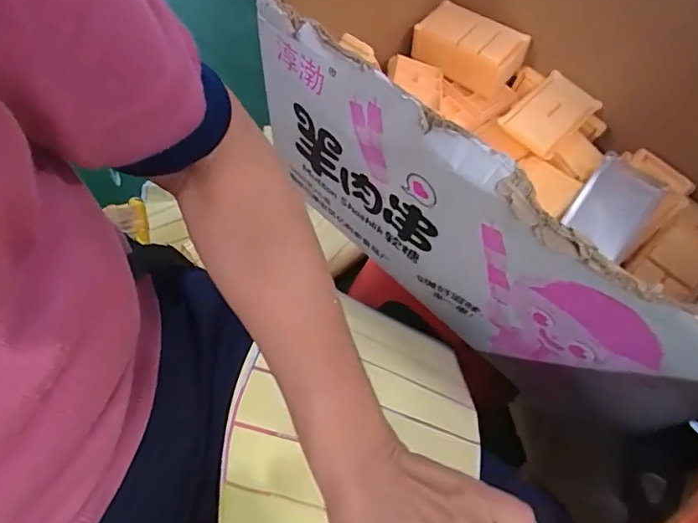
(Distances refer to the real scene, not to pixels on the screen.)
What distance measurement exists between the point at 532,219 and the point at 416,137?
4.52 inches

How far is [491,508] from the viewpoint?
276mm

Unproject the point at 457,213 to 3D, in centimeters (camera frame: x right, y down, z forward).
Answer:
(9.4, -4.2, 42.5)

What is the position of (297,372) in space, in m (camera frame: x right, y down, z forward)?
(-0.030, 0.065, 0.293)

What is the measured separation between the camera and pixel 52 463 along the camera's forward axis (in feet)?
0.737

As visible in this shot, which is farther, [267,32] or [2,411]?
[267,32]

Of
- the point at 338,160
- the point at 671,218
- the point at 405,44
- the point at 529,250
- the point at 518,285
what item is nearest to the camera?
the point at 529,250

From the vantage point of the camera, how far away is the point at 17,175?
6.48 inches

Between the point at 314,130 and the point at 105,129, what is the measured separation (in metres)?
0.324

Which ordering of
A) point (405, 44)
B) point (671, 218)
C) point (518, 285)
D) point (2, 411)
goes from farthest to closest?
1. point (405, 44)
2. point (671, 218)
3. point (518, 285)
4. point (2, 411)

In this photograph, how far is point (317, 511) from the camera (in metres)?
0.328

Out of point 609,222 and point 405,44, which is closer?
point 609,222

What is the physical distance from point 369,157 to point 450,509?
30.2 centimetres

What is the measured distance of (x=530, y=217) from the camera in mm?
359

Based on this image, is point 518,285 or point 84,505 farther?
point 518,285

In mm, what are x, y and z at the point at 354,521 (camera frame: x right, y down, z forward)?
(3, 138, 270)

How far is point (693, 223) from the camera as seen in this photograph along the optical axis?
0.602 metres

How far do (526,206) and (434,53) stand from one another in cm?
42.1

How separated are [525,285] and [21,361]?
36.9cm

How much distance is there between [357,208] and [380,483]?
1.136ft

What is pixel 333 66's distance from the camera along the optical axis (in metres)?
0.426

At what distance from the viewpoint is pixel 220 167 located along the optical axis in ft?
0.927

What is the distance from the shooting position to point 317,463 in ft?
0.932
